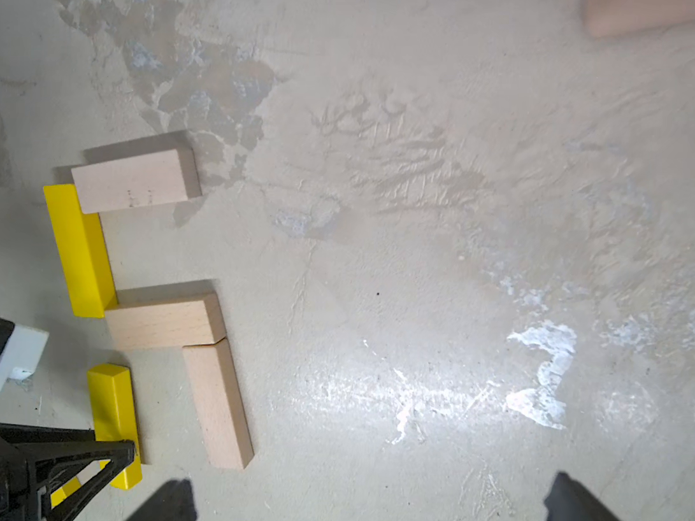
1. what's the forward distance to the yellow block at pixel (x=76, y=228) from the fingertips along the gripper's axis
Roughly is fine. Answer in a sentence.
Moving straight along its axis, the tool tip reaches the level of the yellow block at pixel (x=76, y=228) after 8 inches.
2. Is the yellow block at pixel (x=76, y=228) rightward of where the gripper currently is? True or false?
false
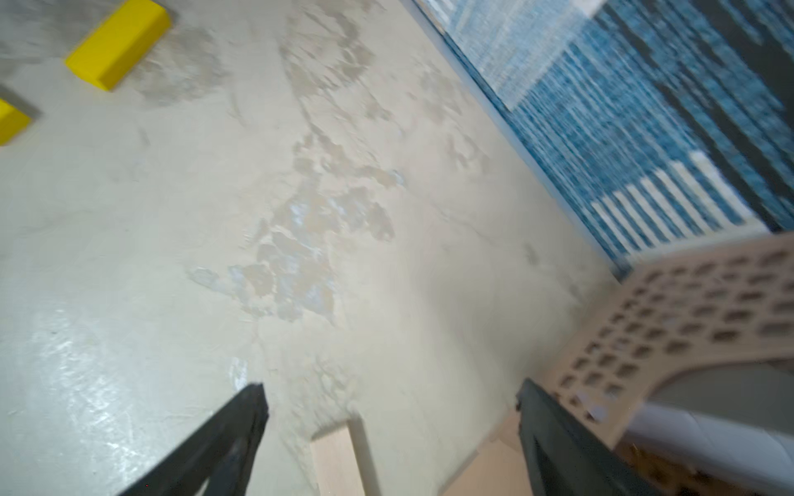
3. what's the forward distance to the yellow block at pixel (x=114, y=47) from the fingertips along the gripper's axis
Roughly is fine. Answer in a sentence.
Moving straight along its axis, the tool tip reaches the level of the yellow block at pixel (x=114, y=47) after 9 inches.
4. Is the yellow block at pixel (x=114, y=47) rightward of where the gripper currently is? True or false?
false
